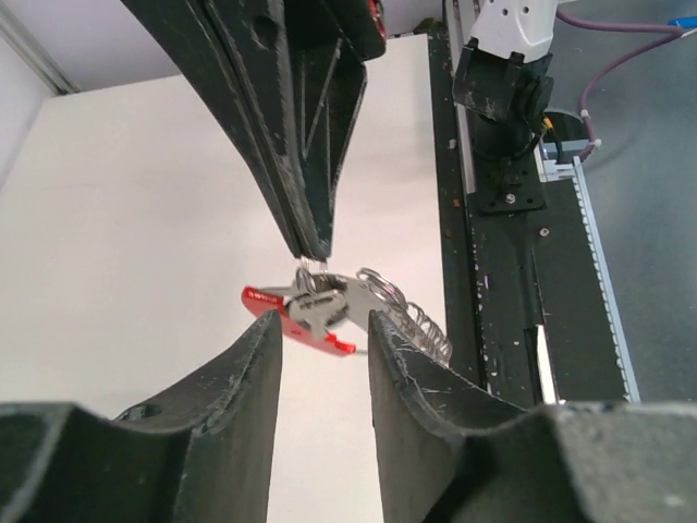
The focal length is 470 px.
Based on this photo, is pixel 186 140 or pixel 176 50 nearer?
pixel 176 50

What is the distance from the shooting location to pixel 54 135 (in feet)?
2.586

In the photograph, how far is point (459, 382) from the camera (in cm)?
9.0

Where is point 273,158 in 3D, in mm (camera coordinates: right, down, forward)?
(-25, -35, 157)

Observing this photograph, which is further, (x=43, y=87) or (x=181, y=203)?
(x=43, y=87)

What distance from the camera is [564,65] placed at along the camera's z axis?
627 millimetres

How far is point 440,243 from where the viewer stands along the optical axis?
1.781 feet

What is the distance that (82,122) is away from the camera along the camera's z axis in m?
0.791

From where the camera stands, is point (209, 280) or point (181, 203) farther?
point (181, 203)

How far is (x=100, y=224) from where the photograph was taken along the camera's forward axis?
66.4 centimetres

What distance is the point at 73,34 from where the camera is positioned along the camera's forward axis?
0.797 meters

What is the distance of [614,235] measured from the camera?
1.636 feet

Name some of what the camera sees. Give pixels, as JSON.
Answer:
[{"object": "keyring", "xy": [415, 325]}]

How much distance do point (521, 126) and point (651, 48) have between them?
255 mm

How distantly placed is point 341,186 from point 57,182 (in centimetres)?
47.5

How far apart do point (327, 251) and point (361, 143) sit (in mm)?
488

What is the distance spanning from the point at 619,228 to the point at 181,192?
553 mm

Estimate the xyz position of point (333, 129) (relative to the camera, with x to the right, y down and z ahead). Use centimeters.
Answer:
(-0.6, -5.3, 18.8)
